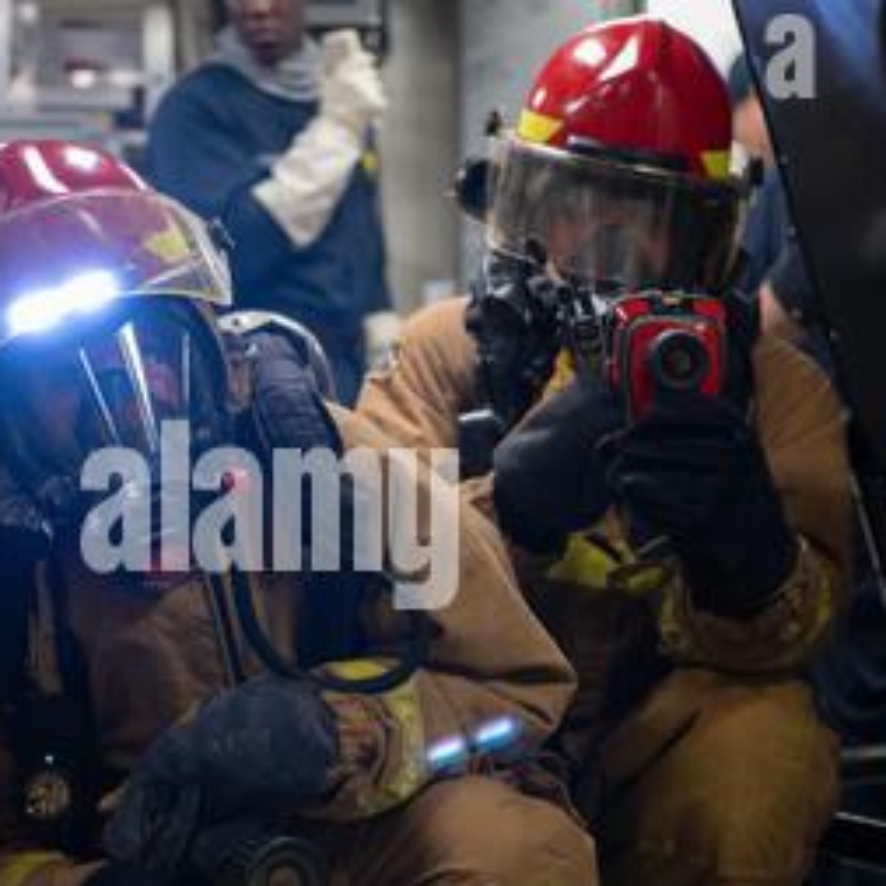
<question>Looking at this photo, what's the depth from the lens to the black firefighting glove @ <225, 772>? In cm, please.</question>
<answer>306.6 cm</answer>
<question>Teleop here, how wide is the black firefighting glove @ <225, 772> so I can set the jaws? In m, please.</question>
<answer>0.136 m</answer>
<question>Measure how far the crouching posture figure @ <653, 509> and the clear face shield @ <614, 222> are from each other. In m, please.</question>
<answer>0.393 m</answer>
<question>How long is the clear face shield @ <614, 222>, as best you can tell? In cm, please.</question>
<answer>30.5 cm</answer>
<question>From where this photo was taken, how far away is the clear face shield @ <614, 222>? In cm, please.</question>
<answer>339.2 cm</answer>
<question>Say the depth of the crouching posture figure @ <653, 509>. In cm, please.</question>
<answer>320.9 cm</answer>
